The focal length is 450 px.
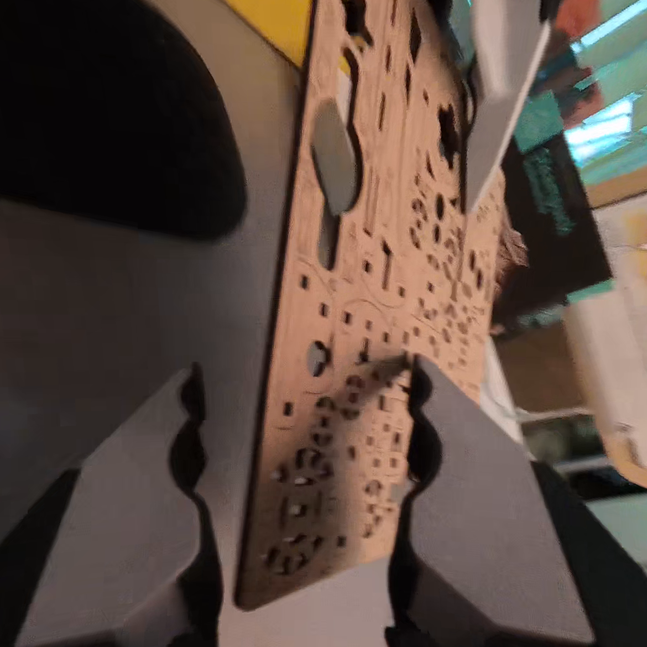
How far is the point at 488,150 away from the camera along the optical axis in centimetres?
19.1

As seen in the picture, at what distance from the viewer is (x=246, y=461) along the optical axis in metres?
0.205

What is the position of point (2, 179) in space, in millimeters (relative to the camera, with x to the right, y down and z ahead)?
(-109, -46, 159)

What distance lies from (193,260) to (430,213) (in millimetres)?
121

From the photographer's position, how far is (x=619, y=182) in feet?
1.753

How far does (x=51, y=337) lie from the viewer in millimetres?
157

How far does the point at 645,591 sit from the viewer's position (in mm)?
62

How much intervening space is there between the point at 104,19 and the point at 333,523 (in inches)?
9.28

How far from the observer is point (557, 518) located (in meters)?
0.075

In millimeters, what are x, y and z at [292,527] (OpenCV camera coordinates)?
(-8, 53, 105)

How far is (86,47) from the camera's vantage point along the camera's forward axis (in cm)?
20.5

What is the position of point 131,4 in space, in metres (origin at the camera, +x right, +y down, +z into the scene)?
(-0.093, -0.147, 0.241)

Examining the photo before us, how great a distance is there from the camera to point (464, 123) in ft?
0.656

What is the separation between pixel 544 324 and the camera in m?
2.667
